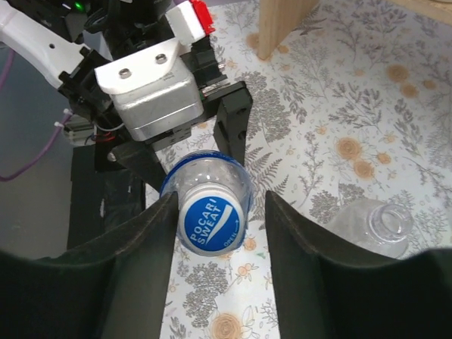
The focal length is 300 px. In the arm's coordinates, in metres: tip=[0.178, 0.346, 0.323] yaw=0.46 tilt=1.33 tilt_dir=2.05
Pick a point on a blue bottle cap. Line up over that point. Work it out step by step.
Blue bottle cap: at (211, 217)
Where the gripper would land: (221, 198)
Gap right in the image: about -0.003 m
Gap up in the image: about -0.013 m
Image right, in the arm's axes = (cos(yaw), sin(yaw)) = (cos(0.46), sin(0.46)) = (0.896, 0.444)
Image up, in the arm's axes = (-sin(yaw), cos(yaw)) = (-0.444, 0.896)
Move = gap right * image right + gap up * image up = -0.003 * (0.896, 0.444) + (-0.013) * (-0.444, 0.896) = (0.003, -0.013) m
New position = tip + move = (0.178, 0.346) + (0.003, -0.013) = (0.181, 0.333) m
Distance to move = sqrt(0.003^2 + (-0.013)^2) = 0.013 m
Lined up already (within 0.02 m)? 0.013 < 0.02, so yes
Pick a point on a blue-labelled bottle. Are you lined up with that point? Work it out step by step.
Blue-labelled bottle: at (213, 185)
Where the gripper would land: (221, 198)
Gap right in the image: about -0.003 m
Gap up in the image: about 0.003 m
Image right, in the arm's axes = (cos(yaw), sin(yaw)) = (cos(0.46), sin(0.46)) = (0.896, 0.444)
Image up, in the arm's axes = (-sin(yaw), cos(yaw)) = (-0.444, 0.896)
Move = gap right * image right + gap up * image up = -0.003 * (0.896, 0.444) + 0.003 * (-0.444, 0.896) = (-0.004, 0.001) m
New position = tip + move = (0.178, 0.346) + (-0.004, 0.001) = (0.174, 0.347) m
Distance to move = sqrt((-0.004)^2 + 0.001^2) = 0.004 m
Lined up (within 0.02 m)? 0.004 < 0.02, so yes
